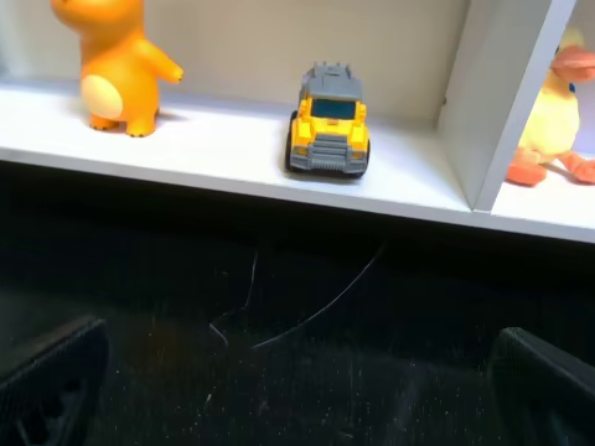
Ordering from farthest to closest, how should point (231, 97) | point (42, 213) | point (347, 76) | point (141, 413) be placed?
point (231, 97) > point (42, 213) > point (347, 76) > point (141, 413)

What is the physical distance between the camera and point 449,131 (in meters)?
0.381

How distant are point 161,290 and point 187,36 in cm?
28.5

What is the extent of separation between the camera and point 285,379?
266 mm

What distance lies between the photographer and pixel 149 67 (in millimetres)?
330

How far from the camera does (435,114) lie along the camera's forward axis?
0.441 metres

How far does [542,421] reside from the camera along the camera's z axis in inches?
3.20

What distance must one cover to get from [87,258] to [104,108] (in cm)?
13.3

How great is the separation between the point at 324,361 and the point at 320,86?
19.6 centimetres

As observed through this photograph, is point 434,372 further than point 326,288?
No

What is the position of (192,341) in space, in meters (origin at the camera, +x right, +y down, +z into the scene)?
(-0.076, 0.085, 0.285)

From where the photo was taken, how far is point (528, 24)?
248 millimetres

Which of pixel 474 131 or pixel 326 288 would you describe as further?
pixel 326 288

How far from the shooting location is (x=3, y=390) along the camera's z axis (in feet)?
0.210

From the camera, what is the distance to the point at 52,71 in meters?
0.489

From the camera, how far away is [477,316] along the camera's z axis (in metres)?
0.333

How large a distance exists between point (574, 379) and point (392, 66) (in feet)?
1.316

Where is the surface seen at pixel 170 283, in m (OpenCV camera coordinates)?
(-0.107, 0.051, 0.334)

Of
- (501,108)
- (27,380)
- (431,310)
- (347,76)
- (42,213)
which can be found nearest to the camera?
(27,380)

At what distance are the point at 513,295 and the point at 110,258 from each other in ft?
1.173

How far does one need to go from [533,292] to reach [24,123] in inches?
19.25

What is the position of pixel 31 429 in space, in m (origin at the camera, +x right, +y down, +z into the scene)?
(-0.049, 0.038, 0.071)

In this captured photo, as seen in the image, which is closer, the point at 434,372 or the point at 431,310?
the point at 434,372
